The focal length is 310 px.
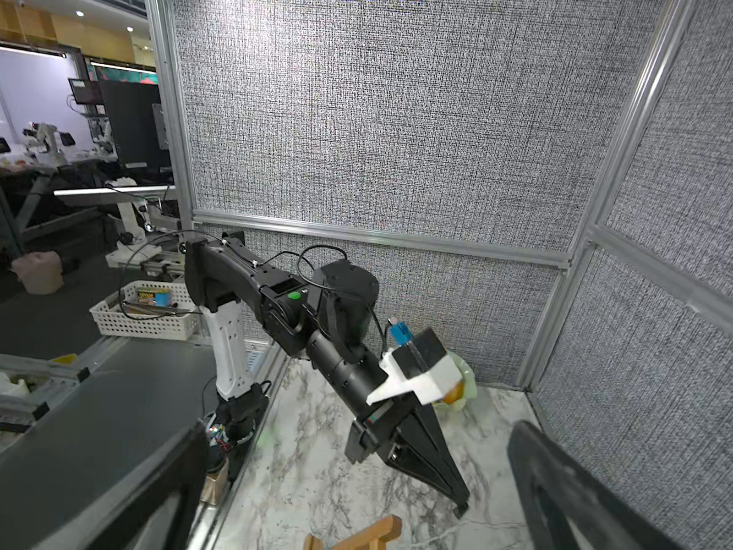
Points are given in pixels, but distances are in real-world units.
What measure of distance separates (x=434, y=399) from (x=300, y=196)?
2.232 feet

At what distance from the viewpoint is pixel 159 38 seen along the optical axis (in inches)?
26.41

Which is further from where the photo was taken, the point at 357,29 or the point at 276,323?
the point at 357,29

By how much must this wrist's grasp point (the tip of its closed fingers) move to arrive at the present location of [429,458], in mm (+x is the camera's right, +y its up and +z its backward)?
(55, -99, -175)

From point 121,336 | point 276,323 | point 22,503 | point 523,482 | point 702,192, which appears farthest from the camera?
point 121,336

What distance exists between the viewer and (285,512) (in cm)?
60.9

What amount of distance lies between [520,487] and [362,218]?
751 mm

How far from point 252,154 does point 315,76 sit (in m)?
0.236

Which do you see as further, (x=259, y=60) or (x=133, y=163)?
(x=133, y=163)

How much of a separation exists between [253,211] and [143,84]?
1.377ft

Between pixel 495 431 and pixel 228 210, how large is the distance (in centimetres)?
90.1

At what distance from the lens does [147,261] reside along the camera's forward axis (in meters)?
1.396

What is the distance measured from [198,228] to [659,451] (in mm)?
1128

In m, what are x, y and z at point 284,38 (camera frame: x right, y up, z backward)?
(-0.180, 0.485, -0.659)

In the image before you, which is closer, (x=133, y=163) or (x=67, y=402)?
(x=67, y=402)

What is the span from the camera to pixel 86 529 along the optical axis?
0.059 metres

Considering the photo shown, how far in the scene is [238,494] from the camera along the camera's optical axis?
0.629 metres

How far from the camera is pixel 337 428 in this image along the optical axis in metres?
0.776

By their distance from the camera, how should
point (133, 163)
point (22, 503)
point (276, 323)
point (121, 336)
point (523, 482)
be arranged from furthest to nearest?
point (121, 336) > point (133, 163) > point (22, 503) > point (276, 323) > point (523, 482)

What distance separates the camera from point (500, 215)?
77.1 cm

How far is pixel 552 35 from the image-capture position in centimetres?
61.2

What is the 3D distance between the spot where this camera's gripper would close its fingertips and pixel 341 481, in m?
0.680

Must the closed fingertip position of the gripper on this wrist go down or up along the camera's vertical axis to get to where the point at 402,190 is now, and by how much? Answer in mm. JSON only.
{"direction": "up", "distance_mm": 247}

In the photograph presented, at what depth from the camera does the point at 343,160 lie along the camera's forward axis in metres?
0.757

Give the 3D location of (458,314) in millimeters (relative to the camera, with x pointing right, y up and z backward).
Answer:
(267, -105, -907)

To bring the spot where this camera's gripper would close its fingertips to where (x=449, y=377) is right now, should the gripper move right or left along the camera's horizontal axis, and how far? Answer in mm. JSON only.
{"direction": "right", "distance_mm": 65}

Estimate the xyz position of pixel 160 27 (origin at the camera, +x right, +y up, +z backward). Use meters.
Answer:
(-0.459, 0.513, -0.661)
